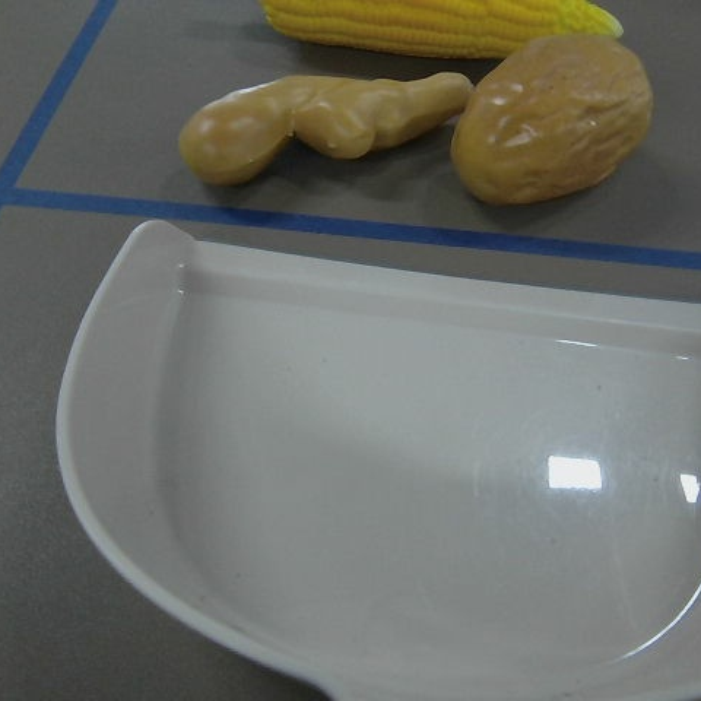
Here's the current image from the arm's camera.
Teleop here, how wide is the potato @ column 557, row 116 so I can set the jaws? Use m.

0.084 metres

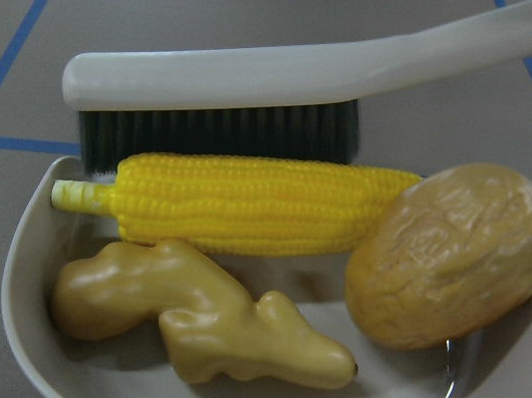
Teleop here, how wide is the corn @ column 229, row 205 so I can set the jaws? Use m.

0.044 metres

